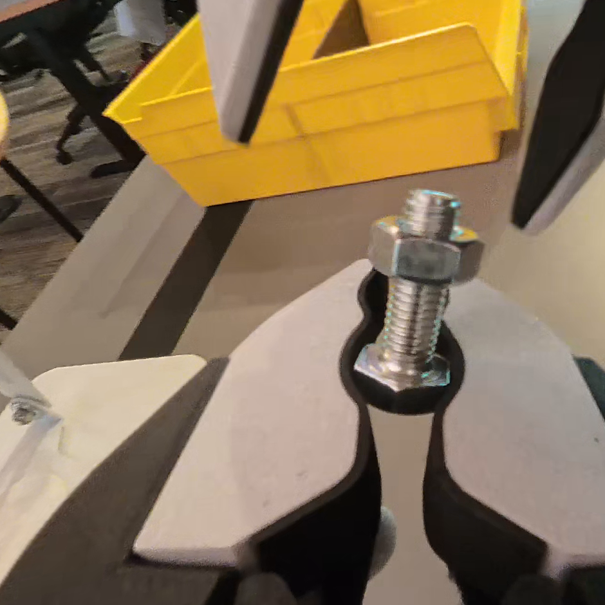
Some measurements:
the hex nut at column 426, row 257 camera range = 7.6 cm
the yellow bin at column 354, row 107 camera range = 34.9 cm
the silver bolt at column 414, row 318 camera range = 8.2 cm
